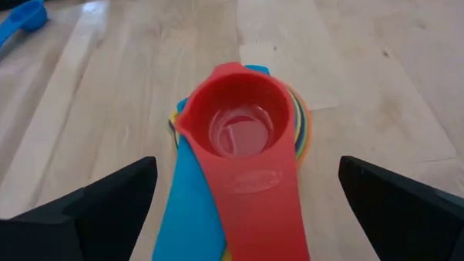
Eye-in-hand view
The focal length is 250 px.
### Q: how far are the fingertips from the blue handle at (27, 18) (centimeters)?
41.6

